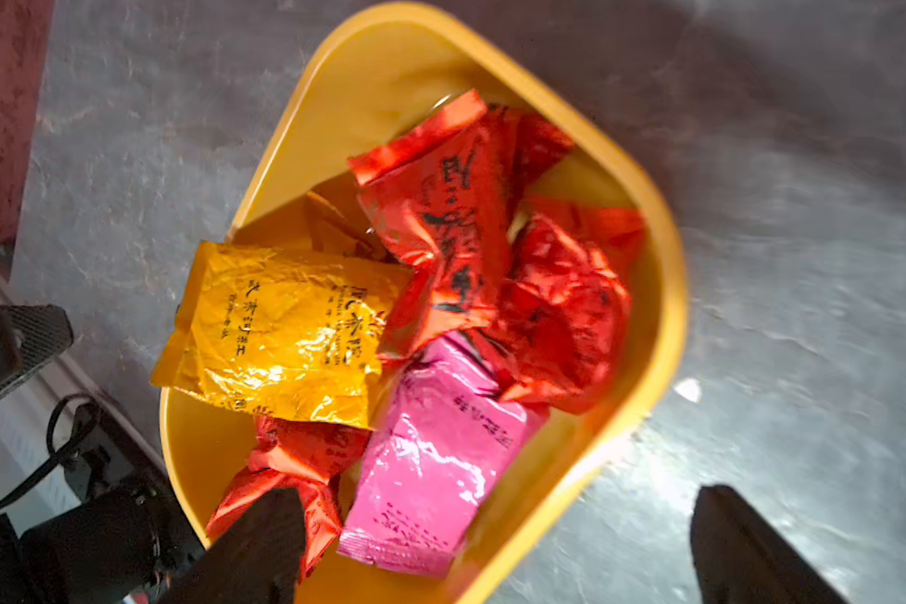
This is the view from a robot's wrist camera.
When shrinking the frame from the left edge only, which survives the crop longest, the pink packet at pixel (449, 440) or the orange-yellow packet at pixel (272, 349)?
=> the pink packet
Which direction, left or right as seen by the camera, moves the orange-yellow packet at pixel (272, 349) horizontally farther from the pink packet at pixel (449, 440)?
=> left
